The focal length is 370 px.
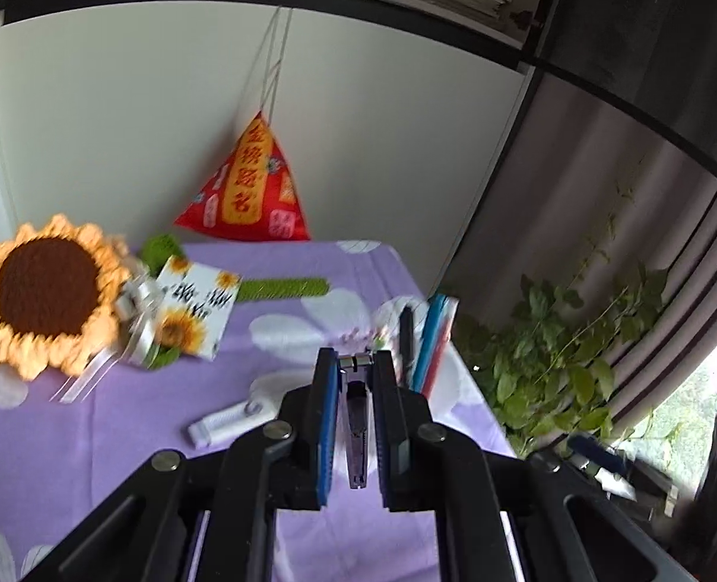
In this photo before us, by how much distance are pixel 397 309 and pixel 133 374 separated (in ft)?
1.041

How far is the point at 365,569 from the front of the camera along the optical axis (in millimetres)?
230

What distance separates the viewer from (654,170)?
47.9 cm

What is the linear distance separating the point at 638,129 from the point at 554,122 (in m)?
0.227

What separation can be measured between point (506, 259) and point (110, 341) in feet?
2.856

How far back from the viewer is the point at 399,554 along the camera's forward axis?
24.4 centimetres

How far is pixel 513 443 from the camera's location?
0.610 meters

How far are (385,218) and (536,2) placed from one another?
24.53 inches

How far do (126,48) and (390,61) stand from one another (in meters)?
0.446

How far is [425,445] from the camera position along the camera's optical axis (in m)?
0.078

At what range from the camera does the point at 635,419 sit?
55.7 cm

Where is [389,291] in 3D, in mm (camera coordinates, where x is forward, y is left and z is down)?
(482, -41, 0)

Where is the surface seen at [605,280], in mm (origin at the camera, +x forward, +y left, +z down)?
(609, -495, -13)

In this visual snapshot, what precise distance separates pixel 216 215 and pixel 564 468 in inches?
21.00

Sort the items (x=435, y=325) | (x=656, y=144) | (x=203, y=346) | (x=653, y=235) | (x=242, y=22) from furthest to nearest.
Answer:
(x=653, y=235) → (x=656, y=144) → (x=242, y=22) → (x=203, y=346) → (x=435, y=325)

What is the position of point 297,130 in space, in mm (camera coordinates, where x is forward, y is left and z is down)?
(588, 108, -280)

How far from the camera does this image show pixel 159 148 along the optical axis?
510 mm

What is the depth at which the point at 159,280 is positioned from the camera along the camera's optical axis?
348 millimetres

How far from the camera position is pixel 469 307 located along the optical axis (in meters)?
1.036

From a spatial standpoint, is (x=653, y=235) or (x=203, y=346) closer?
(x=203, y=346)

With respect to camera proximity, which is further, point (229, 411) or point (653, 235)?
point (653, 235)

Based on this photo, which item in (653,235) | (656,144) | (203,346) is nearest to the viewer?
(203,346)
